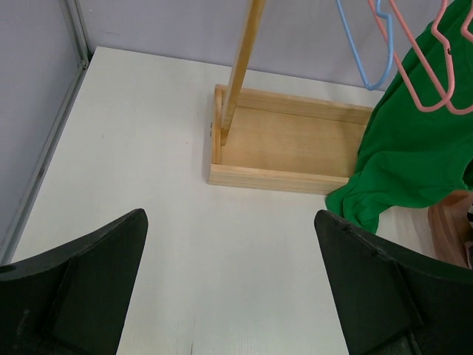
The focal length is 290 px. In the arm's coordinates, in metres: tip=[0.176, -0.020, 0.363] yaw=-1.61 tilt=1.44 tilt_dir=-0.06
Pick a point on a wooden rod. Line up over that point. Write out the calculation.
Wooden rod: at (250, 31)
Where the gripper would land: (192, 313)
Error right in the picture ≈ 0.032 m
Error up in the picture ≈ 0.312 m
Picture right, in the arm's axes = (cos(yaw), sin(yaw)) = (cos(-1.61), sin(-1.61)) = (-0.039, -0.999)
Picture up, in the arm's axes = (-sin(yaw), cos(yaw)) = (0.999, -0.039)
Move = error right * picture right + error up * picture up = 0.032 * (-0.039, -0.999) + 0.312 * (0.999, -0.039) = (0.310, -0.044) m
New position = tip + move = (0.176, -0.020) + (0.310, -0.044) = (0.486, -0.064) m
Distance to move = sqrt(0.310^2 + (-0.044)^2) = 0.313 m
Lined up before the move (within 0.02 m)? 0.313 >= 0.02, so no
